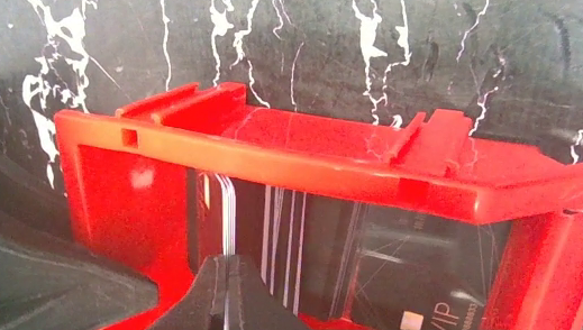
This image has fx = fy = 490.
### The point at [157, 249] — depth?
About 20.9 cm.

### Is the point at [73, 263] set back farther from the camera than the point at [439, 60]? (Y/N)
N.

### Which one is closer up, the point at [129, 55] or the point at [520, 234]?
The point at [520, 234].

### If you measured straight from the point at [111, 304] to the point at [73, 263] with a ruler, what would you get?
About 2.5 cm.

### I'd like to know which is nearer the camera: the point at [111, 304] or the point at [347, 287].
The point at [111, 304].

